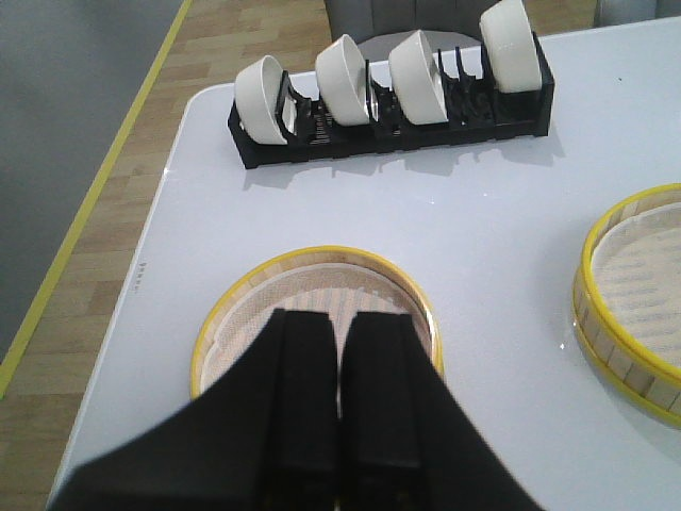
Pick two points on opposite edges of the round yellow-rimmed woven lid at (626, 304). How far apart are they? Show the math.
Real size ≈ 17.7 cm
Opposite edges: (626, 199), (626, 394)
Size in the image = 394 - 199 = 195 px
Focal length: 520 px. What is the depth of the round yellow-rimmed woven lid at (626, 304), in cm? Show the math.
Depth = focal length * real size / size in the image = 520 * 17.7 / 195 = 47.2 cm
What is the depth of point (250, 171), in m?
0.717
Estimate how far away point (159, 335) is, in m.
0.563
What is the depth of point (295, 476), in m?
0.071
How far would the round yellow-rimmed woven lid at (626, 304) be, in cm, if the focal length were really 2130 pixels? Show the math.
Depth = focal length * real size / size in the image = 2130 * 17.7 / 195 = 193.3 cm
